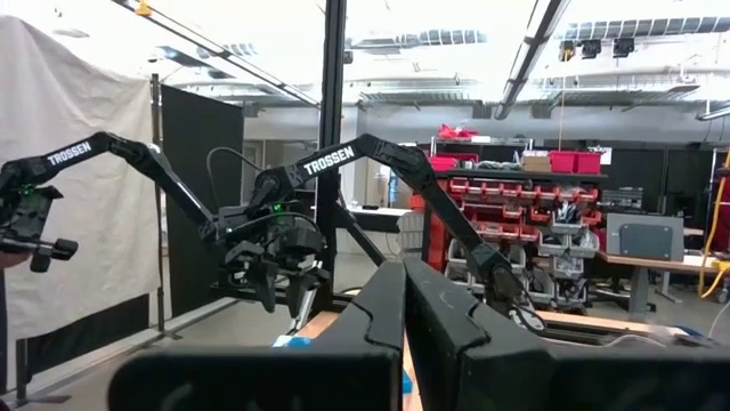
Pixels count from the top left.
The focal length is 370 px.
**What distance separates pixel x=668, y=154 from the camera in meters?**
3.84 m

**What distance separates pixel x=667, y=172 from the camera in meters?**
3.80 m

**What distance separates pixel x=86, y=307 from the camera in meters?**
2.12 m

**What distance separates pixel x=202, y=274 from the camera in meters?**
3.07 m

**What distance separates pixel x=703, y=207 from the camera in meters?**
3.68 m

